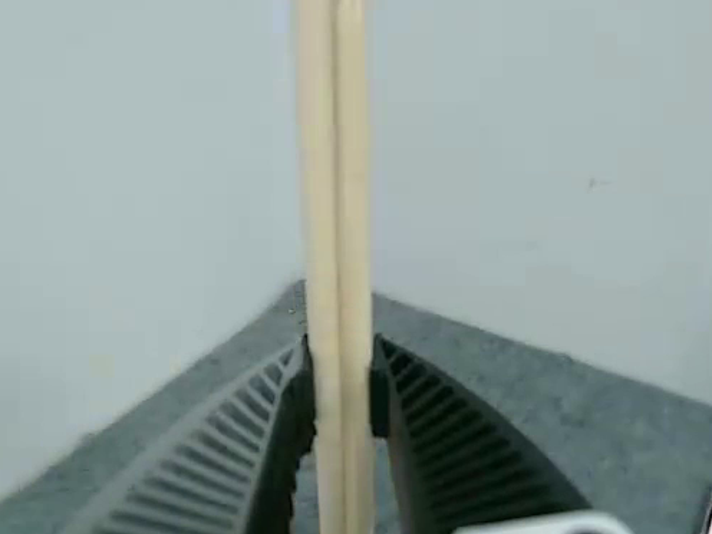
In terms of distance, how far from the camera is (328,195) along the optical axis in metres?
0.110

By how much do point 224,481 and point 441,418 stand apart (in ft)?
0.108

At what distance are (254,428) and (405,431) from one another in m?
0.022

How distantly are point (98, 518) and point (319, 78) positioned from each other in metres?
0.068

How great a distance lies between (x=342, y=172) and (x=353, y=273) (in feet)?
0.062

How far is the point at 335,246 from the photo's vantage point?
0.115 meters

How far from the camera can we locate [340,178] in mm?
110

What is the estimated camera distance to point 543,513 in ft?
0.264

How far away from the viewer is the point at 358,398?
0.409 ft

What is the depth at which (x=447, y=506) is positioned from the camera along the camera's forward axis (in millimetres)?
84

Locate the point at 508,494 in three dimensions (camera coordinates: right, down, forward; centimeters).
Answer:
(1.9, 2.8, 8.3)

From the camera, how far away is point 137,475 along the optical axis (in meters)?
0.089

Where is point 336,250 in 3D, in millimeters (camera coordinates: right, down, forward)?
(-3, -3, 115)

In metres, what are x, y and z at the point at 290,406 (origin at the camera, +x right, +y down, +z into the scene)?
(-0.010, 0.022, 0.107)

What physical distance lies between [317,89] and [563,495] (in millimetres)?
67

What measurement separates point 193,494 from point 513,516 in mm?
40

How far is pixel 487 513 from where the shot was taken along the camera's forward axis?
8.1 centimetres

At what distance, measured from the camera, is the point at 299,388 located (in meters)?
0.111
